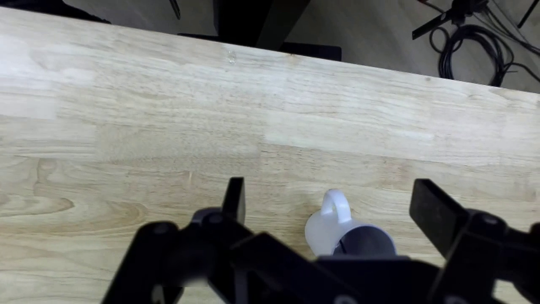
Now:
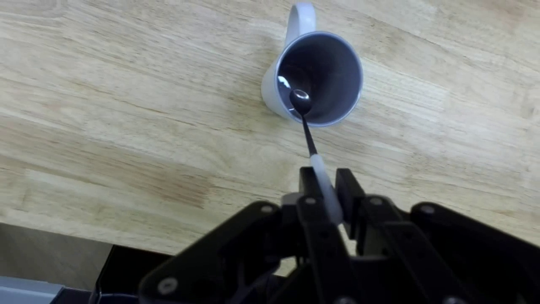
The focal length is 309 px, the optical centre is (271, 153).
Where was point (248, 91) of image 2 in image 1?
[295, 240]
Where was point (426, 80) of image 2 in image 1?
hidden
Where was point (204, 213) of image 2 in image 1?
out of view
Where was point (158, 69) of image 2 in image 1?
hidden
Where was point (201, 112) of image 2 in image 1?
hidden
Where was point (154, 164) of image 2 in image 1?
out of view
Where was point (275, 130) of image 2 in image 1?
hidden
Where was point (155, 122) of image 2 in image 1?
hidden
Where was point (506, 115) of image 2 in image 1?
[513, 203]
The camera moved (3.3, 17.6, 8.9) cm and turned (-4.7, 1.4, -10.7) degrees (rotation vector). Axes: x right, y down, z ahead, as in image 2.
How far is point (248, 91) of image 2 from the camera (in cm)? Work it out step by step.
In image 1: (295, 240)
Lens distortion: small
With the camera's turn undone = (295, 240) rotated by (4.7, -1.4, 10.7) degrees = (273, 215)
Parallax in y = 215 - 91 = 124 px
Pixels from centre = 215 - 153 = 62 px
Depth = (focal length * move down - pixels from centre * move ahead) / parallax = (309 * 17.6 - 62 * 8.9) / 124 = (5438.4 - 551.8) / 124 = 4886.6 / 124 = 39.4 cm
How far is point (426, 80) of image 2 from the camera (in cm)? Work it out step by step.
In image 1: hidden, so can't triangulate
Depth by eye ~ 44.0 cm
